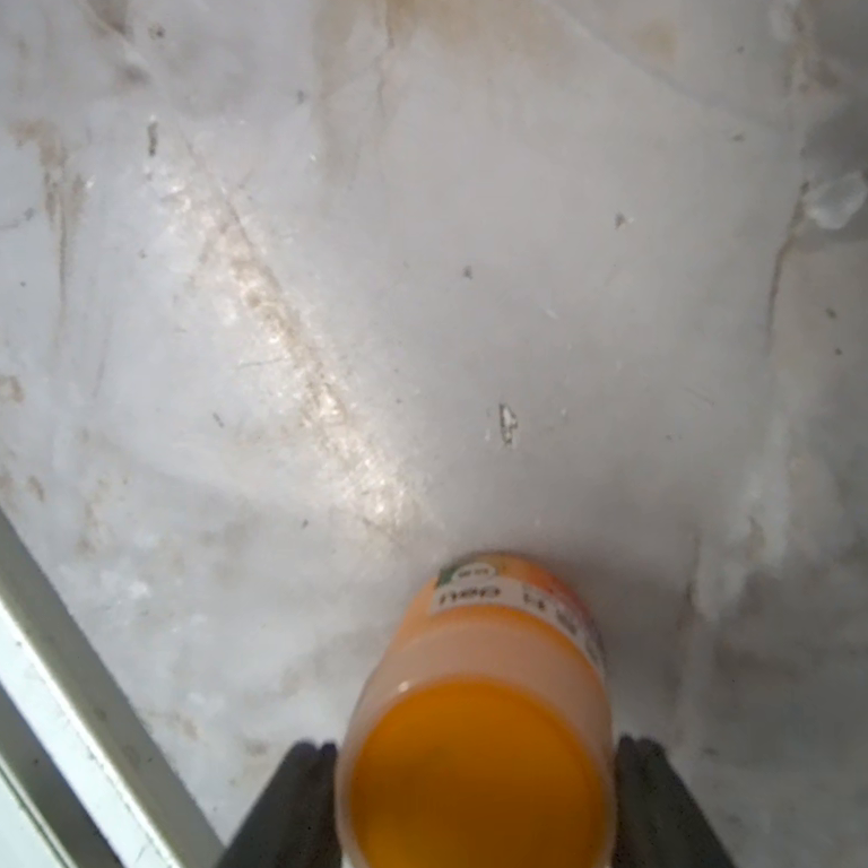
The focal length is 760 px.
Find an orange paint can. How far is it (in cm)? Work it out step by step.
Location: (475, 767)
Endpoints: (341, 750), (612, 750)
Span in the image = 612 - 341 = 271 px
Actual span ≈ 3.0 cm
Distance from the camera = focal length · actual span / span in the image = 760 · 3.0 / 271 = 8.4 cm
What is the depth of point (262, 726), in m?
0.127
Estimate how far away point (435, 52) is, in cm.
11.3
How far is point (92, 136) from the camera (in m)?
0.120
